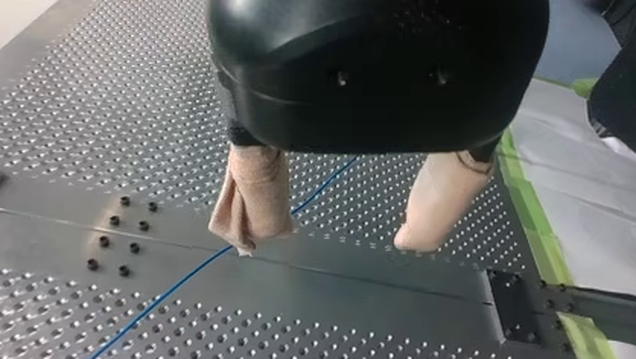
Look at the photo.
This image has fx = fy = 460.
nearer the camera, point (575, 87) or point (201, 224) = Point (201, 224)
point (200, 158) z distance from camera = 61 centimeters
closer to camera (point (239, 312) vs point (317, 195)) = Point (239, 312)
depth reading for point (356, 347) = 46 centimeters
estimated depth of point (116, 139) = 60 centimeters
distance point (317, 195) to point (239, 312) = 20 centimeters
